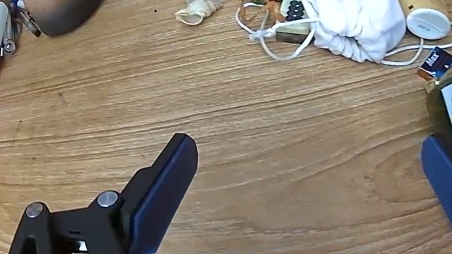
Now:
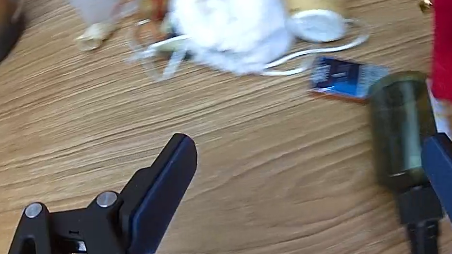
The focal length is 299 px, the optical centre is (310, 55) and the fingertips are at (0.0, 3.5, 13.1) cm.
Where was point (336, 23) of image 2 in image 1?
[441, 23]
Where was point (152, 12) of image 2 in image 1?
out of view
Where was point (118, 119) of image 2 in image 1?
[227, 95]
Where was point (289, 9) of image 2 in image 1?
[406, 6]
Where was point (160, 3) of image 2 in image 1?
out of view
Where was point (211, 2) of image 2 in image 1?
out of view
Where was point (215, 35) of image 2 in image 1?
[344, 21]
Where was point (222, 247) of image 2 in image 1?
[341, 222]
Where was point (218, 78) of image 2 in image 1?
[336, 62]
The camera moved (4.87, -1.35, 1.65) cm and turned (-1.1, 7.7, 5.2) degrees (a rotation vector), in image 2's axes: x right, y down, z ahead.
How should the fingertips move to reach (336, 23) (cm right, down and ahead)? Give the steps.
In image 1: (441, 23)
Lens distortion: too large to triangulate
Depth ≈ 19.0 cm
Right of the camera = (x − centre x) × depth / focal length = (336 − 310) × 19.0 / 299 = 1.7 cm
Down from the camera = (y − centre y) × depth / focal length = (23 − 55) × 19.0 / 299 = -2.0 cm
Offset = (right, down, depth) − fingertips = (1.7, -2.0, 19.0) − (0.0, 3.5, 13.1) = (1.7, -5.5, 5.9) cm
Would closing now pinch that exact spot? no
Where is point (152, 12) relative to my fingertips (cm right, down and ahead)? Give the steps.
In image 1: out of view, so can't triangulate
Depth ≈ 20.1 cm
Right of the camera ≈ -11.9 cm
Down from the camera ≈ -3.3 cm
Offset = (right, down, depth) − fingertips = (-11.9, -3.3, 20.1) − (0.0, 3.5, 13.1) = (-11.9, -6.8, 7.0) cm
Would closing now pinch that exact spot? no
